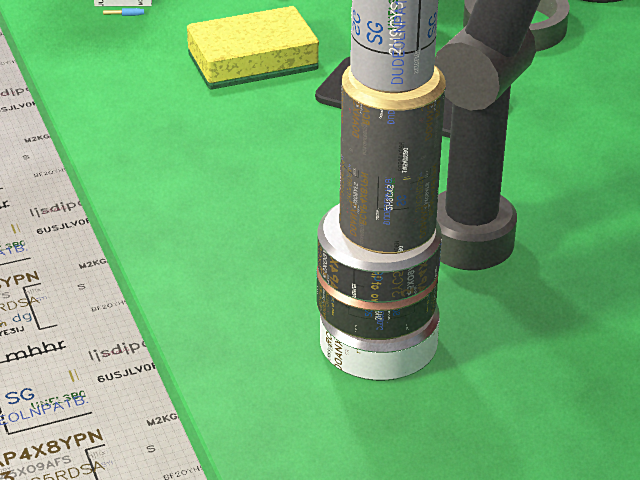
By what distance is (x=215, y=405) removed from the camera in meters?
1.10

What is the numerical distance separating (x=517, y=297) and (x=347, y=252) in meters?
0.19

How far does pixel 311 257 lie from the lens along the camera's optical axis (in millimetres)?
1228

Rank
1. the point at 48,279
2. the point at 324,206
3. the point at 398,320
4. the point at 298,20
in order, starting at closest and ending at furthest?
the point at 398,320 < the point at 324,206 < the point at 298,20 < the point at 48,279

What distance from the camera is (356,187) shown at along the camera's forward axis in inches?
40.77

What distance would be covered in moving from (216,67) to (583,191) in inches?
13.49

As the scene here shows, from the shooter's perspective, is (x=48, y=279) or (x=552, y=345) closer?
(x=552, y=345)

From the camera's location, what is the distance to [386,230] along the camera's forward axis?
1.05 meters

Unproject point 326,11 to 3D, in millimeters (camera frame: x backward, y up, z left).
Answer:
(-1527, 219, -6)

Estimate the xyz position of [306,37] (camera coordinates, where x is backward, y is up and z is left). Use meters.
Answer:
(-1.428, 0.182, 0.012)

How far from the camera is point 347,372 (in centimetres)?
111.8

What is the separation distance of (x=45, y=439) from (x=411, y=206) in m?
1.14

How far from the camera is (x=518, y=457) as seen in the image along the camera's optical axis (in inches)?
41.78

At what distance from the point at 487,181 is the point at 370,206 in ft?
0.56

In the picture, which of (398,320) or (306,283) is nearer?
(398,320)

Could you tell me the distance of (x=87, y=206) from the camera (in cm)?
129.9

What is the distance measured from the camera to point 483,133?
1.15 metres

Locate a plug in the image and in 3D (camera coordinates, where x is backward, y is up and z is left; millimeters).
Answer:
(125, 12), at (-1513, 216, 185)

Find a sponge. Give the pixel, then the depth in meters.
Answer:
(252, 47), 1.414 meters
